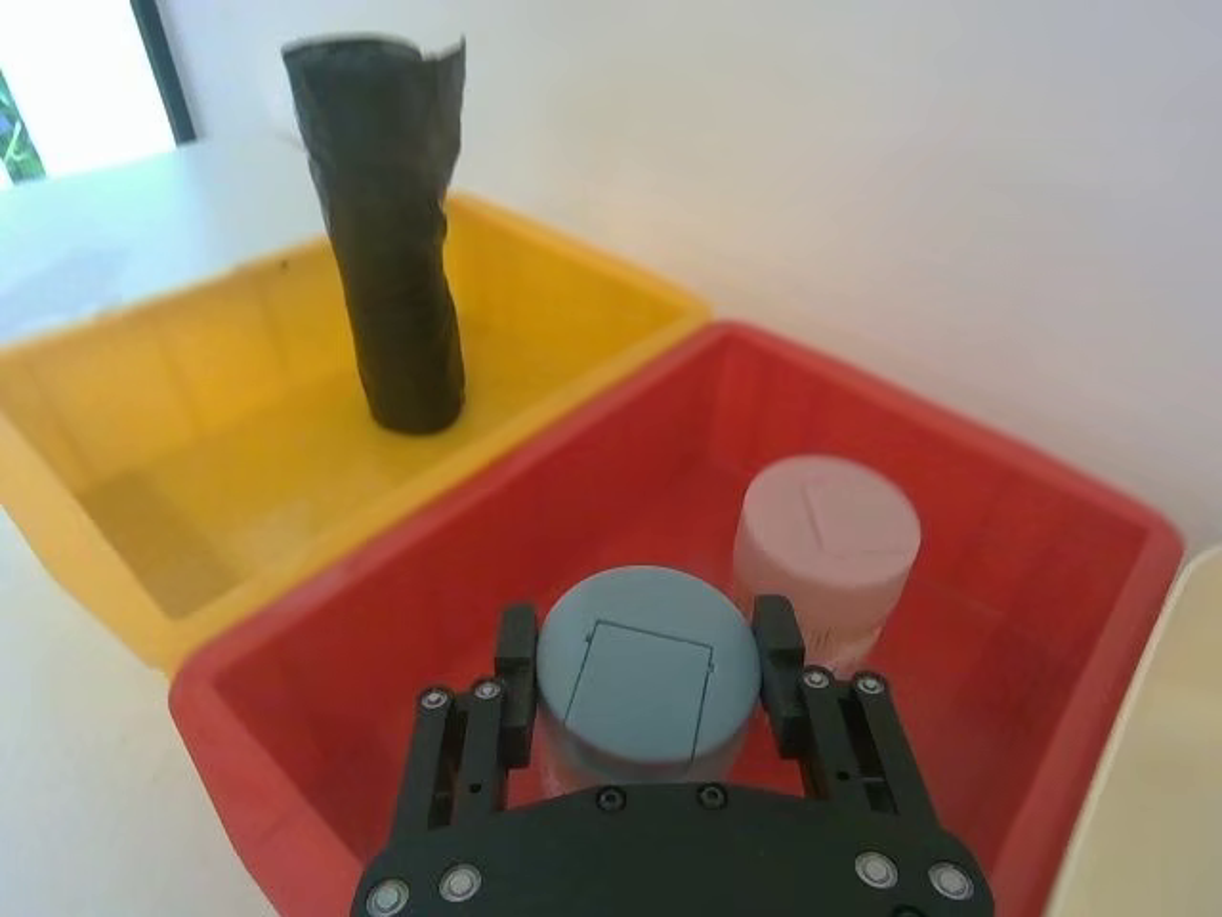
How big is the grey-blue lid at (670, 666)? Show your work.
True size ~ 4.3 cm
Edges: (539, 666), (758, 666)
Apparent size = 758 - 539 = 219 px
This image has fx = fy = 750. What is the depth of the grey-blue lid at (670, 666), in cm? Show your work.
Depth = focal length * true size / apparent size = 750 * 4.3 / 219 = 14.7 cm
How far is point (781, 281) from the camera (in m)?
0.333
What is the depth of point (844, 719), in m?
0.140
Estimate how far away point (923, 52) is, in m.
0.257
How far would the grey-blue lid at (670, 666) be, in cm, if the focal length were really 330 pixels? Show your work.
Depth = focal length * true size / apparent size = 330 * 4.3 / 219 = 6.5 cm
